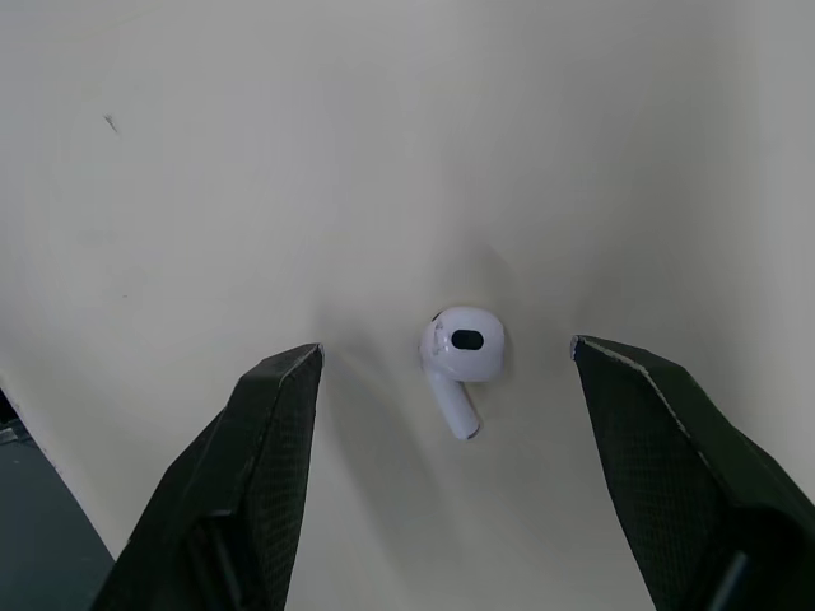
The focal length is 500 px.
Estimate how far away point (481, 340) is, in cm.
10.1
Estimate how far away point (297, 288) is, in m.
0.10
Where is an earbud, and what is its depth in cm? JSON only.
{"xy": [462, 340], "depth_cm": 10.0}
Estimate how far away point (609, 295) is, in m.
0.10
